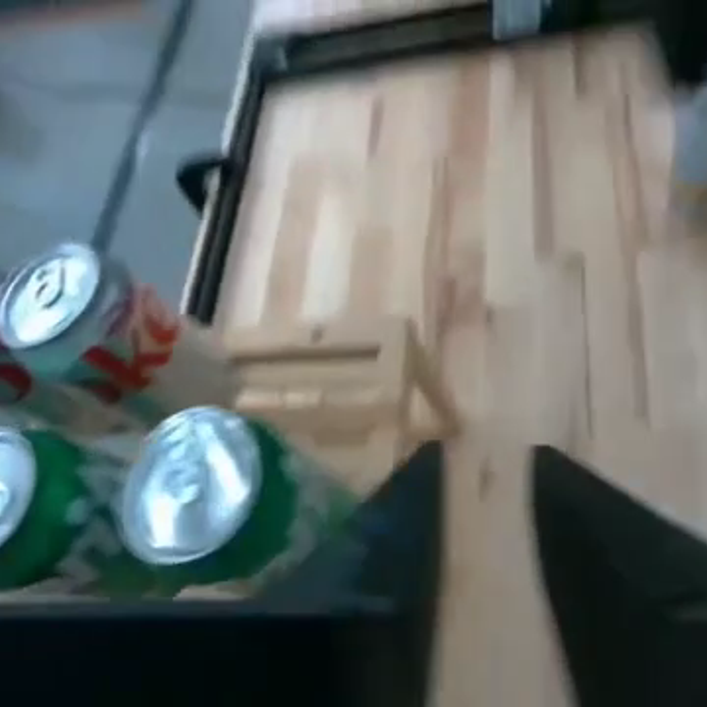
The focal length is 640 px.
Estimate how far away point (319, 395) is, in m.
0.369
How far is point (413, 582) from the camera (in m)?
0.062
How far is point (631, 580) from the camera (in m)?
0.065
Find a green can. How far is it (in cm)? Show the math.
Location: (12, 519)
Edges: (39, 588), (47, 433)
Span in pixels = √((47 - 39)² + (588 - 433)²) = 155 px
Real span ≈ 6.1 cm
Depth = focal length · real span / span in pixels = 640 · 6.1 / 155 = 25.2 cm
